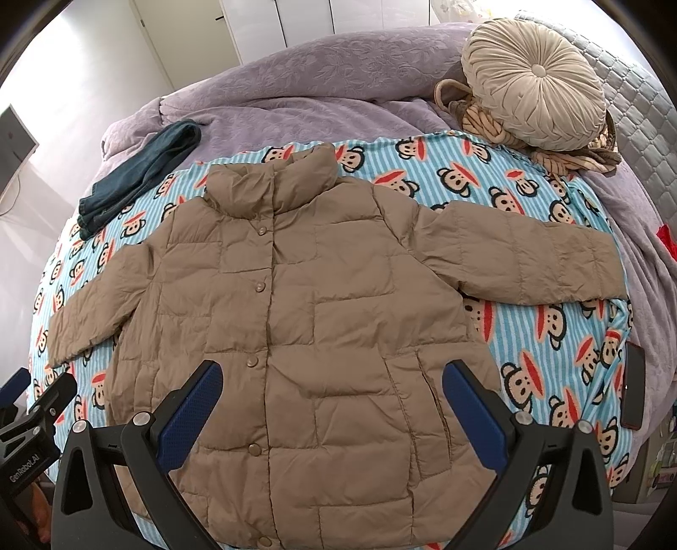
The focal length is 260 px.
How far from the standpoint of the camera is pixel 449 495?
197mm

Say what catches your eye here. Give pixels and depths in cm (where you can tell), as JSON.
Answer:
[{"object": "phone", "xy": [634, 385]}, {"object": "round cushion", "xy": [533, 76]}, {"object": "sleeve", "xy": [529, 262], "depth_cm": 30.4}]

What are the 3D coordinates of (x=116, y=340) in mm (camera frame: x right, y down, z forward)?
(-367, 87, 320)

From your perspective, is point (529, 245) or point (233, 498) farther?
point (529, 245)

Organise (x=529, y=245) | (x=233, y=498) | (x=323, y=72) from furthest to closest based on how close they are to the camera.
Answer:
(x=323, y=72)
(x=529, y=245)
(x=233, y=498)

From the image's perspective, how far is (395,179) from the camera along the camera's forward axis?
1.430 feet

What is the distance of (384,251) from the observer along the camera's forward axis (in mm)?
339

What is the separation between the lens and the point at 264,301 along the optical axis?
326mm

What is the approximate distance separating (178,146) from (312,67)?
16.55 inches

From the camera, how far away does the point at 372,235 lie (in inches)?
13.97

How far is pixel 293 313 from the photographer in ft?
1.027

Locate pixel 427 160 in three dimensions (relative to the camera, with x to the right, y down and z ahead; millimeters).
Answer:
(189, -259, 450)

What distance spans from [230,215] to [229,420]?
0.311 metres

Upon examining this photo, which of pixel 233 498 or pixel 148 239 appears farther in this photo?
pixel 148 239

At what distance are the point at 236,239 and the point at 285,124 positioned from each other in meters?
0.370

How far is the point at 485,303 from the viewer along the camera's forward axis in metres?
0.316

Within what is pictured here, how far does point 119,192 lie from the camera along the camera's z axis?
48.3 centimetres

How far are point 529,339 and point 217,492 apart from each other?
17.39 inches
